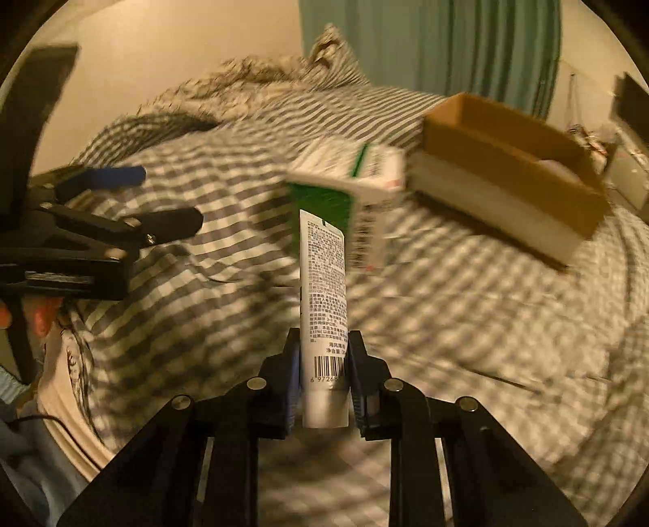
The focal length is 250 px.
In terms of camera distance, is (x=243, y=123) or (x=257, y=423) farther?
(x=243, y=123)

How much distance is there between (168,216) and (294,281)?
0.427ft

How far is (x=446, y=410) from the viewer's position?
0.211ft

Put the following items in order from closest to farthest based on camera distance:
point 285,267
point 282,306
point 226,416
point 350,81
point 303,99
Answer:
1. point 226,416
2. point 282,306
3. point 285,267
4. point 303,99
5. point 350,81

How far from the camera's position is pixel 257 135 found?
0.309 meters

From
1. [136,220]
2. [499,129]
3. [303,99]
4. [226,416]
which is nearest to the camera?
[226,416]

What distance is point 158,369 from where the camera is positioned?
13.8 cm

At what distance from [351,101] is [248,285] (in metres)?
0.504

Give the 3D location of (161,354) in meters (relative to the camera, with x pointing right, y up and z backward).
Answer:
(-0.115, -0.058, -0.143)

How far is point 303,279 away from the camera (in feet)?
0.379

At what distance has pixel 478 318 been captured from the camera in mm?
174

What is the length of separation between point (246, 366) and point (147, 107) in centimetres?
54.1

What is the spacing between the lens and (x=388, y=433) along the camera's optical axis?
0.063 meters

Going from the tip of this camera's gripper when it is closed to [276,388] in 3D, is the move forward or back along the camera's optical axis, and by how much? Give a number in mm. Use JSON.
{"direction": "back", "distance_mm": 54}

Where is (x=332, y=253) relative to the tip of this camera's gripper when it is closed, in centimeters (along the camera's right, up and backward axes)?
(0.3, 4.6, -0.3)

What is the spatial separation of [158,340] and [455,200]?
0.301 m

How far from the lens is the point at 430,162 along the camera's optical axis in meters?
0.225

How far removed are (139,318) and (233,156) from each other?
19.6 cm

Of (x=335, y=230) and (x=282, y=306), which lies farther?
(x=282, y=306)

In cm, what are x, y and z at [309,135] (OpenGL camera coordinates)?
(-2.5, 22.8, -37.4)

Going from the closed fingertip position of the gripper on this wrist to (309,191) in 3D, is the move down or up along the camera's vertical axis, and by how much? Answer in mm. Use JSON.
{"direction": "up", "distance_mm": 94}

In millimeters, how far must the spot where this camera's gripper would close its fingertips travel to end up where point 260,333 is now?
72

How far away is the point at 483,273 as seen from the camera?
0.197 m

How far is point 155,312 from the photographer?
6.03 inches

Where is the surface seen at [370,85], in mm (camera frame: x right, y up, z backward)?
(143, 584, -615)

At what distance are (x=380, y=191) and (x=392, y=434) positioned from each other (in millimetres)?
141

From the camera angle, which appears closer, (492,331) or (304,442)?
(304,442)
